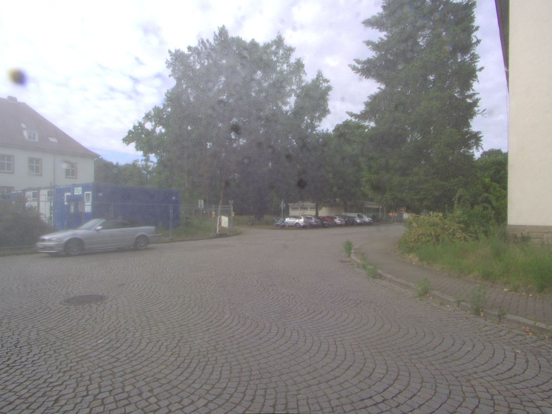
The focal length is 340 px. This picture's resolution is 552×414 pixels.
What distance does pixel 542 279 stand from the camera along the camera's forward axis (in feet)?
20.8

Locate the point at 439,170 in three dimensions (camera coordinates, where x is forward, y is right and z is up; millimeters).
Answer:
(17198, 8252, 1740)

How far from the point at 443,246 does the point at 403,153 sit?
633 centimetres

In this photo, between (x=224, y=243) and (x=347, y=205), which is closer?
(x=224, y=243)

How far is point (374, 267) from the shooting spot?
9028 millimetres

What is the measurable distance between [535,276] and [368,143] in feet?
37.9

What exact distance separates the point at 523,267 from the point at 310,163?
150 feet

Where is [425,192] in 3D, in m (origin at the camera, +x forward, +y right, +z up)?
(15.23, 6.69, 0.63)

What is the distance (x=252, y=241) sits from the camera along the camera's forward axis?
64.0 feet

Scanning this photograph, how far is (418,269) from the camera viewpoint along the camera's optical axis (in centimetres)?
967

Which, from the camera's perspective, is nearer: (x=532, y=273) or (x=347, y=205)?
(x=532, y=273)

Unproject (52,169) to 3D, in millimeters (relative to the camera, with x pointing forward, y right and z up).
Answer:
(44881, -29628, 4817)

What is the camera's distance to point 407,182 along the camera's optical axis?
15.2 m

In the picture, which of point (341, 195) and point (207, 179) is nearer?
point (207, 179)

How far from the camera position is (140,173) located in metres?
71.8

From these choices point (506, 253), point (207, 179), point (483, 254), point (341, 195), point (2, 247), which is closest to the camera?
point (506, 253)

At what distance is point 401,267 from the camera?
397 inches

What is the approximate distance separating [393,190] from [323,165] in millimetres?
35949

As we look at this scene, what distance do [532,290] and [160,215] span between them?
20404mm

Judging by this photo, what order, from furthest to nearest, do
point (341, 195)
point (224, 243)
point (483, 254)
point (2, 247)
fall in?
point (341, 195)
point (224, 243)
point (2, 247)
point (483, 254)

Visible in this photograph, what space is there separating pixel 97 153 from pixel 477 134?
159ft

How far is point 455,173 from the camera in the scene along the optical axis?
18.7m

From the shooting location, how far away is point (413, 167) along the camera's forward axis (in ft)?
53.1
